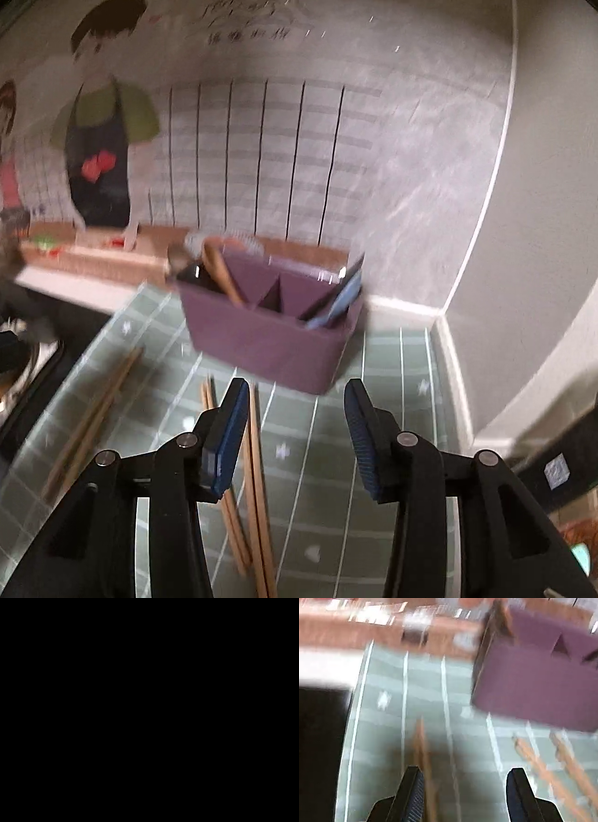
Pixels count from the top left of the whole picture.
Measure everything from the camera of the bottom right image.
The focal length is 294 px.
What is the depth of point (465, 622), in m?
0.372
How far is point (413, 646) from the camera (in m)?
0.376
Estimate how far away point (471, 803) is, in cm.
25.5
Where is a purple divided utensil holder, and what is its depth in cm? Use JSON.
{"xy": [551, 686], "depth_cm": 30.8}
